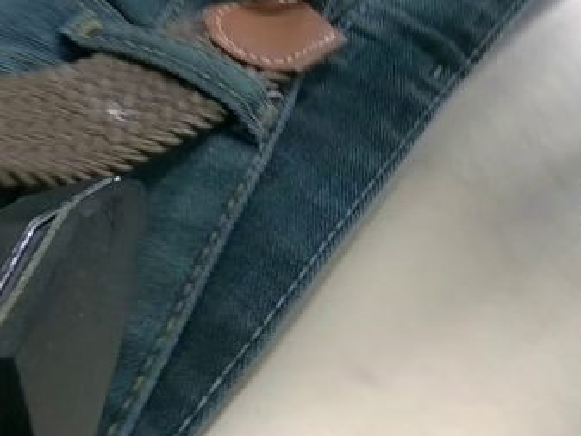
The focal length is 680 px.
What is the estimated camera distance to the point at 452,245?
6.77 inches

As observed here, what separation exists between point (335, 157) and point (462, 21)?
0.221 ft

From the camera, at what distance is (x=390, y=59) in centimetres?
17.9

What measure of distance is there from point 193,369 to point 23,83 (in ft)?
0.209

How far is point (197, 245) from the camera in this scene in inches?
5.46

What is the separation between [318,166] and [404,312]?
0.039m

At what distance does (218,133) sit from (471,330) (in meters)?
0.076

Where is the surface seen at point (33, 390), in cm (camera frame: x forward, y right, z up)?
(6.3, -2.3, -1.5)

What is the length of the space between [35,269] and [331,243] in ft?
0.298

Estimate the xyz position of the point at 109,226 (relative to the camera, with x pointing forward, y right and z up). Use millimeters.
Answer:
(85, -22, -1)

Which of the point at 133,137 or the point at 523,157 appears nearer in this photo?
the point at 133,137

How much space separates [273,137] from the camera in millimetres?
156

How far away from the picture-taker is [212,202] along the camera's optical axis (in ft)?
0.470

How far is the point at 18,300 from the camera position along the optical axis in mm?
65

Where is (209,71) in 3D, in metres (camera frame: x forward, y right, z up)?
(0.152, -0.018, 0.033)

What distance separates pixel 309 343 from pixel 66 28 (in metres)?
0.088

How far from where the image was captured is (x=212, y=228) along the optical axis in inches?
5.57

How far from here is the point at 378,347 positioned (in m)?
0.152

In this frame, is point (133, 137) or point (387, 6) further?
point (387, 6)

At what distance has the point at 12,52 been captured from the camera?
0.474 ft
